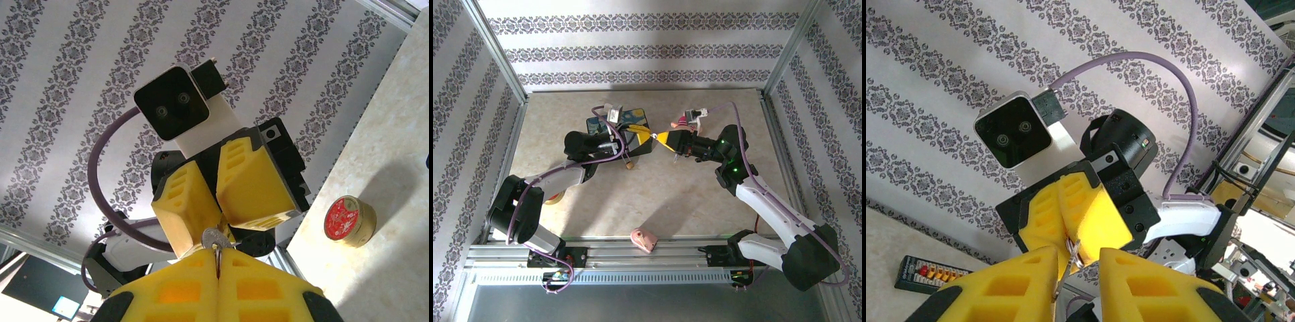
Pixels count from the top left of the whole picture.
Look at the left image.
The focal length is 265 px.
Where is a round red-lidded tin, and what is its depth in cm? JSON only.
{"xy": [348, 221], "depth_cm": 49.8}
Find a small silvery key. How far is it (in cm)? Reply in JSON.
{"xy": [216, 238], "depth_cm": 9.9}
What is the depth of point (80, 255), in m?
0.78
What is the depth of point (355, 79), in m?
0.73
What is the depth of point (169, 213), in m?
0.12
